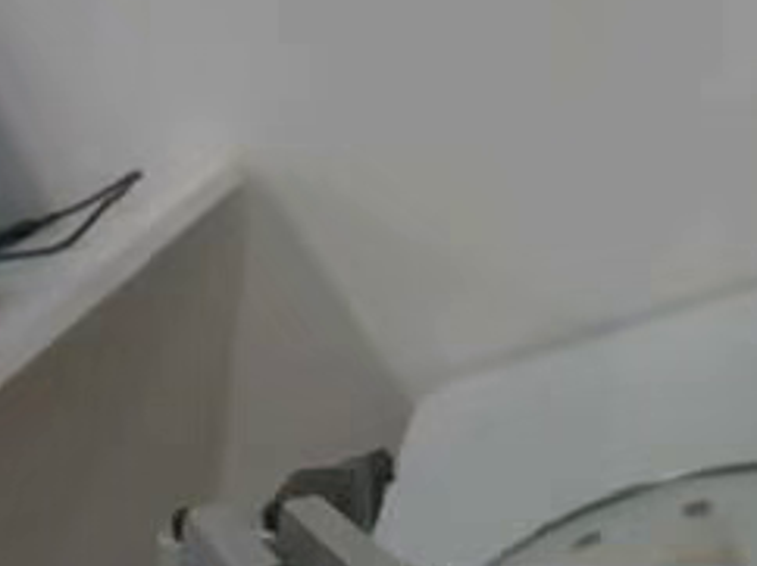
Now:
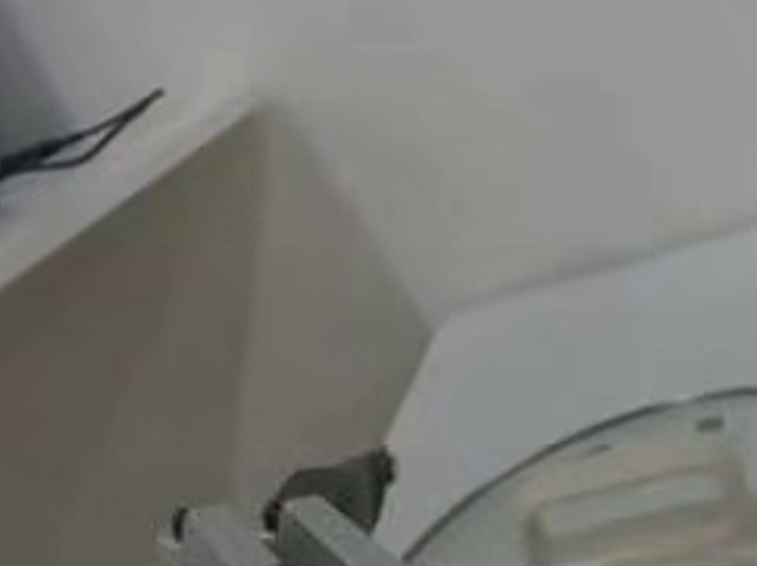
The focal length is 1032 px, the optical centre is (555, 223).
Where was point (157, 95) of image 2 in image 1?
[135, 177]
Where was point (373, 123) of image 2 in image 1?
[353, 199]
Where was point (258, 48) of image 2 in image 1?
[235, 126]
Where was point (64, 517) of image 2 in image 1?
out of view
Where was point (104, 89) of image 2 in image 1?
[80, 171]
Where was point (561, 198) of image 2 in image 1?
[542, 271]
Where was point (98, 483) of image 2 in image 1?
out of view
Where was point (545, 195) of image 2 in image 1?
[526, 268]
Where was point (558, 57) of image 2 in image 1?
[537, 132]
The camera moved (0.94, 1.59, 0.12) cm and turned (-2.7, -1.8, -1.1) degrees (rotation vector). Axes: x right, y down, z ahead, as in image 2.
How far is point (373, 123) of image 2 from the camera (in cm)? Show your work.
Same point in image 1: (353, 199)
Lens distortion: small
Corrected for the turn = (353, 199) rotated by (2.7, 1.8, 1.1) degrees = (387, 147)
Shift in y = 147 - 123 = 24 px
Pixels from centre = 147 - 223 = -76 px
Depth = (focal length * move down - pixels from centre * move ahead) / shift = (1032 * 1.59 - (-76) * 0.12) / 24 = (1640.88 - (-9.12)) / 24 = 1650 / 24 = 68.8 cm
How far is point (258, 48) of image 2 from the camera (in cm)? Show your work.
Same point in image 1: (235, 126)
Lens distortion: small
Corrected for the turn = (235, 126) rotated by (2.7, 1.8, 1.1) degrees = (271, 72)
Shift in y = 72 - 48 = 24 px
Pixels from centre = 72 - 223 = -151 px
Depth = (focal length * move down - pixels from centre * move ahead) / shift = (1032 * 1.59 - (-151) * 0.12) / 24 = (1640.88 - (-18.12)) / 24 = 1659 / 24 = 69.1 cm
